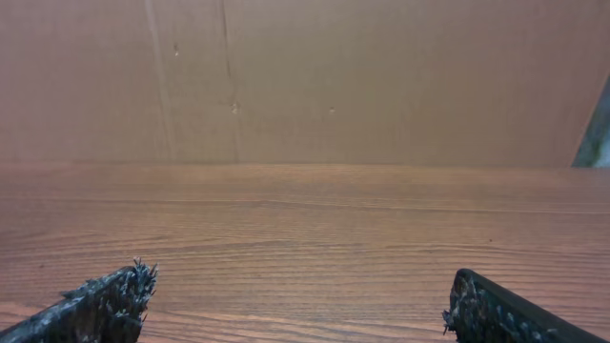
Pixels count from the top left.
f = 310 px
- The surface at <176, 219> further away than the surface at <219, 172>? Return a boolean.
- false
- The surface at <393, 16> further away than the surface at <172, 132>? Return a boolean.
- false
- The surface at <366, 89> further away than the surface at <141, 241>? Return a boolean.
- true
